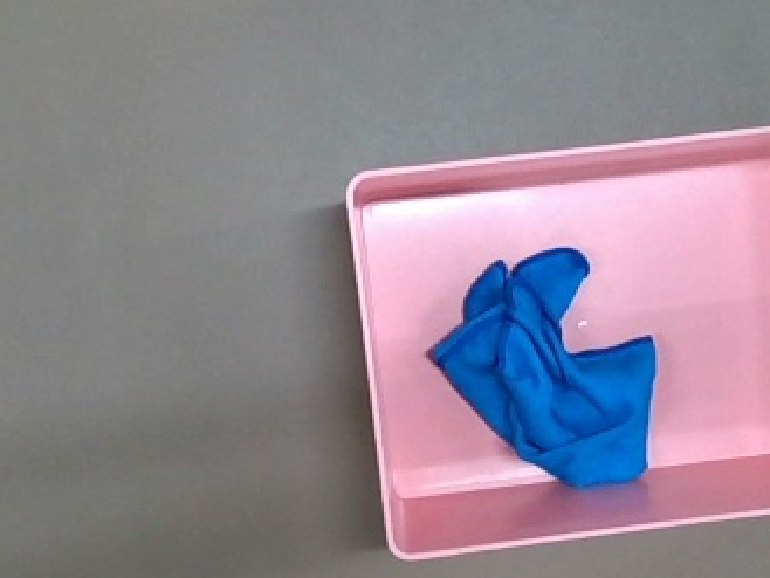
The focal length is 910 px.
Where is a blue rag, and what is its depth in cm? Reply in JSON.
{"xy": [574, 410], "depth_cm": 61.4}
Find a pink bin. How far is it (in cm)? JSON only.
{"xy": [731, 244], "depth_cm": 63.3}
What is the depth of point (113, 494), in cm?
65.3
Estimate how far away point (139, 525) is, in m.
0.657
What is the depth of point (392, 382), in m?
0.645
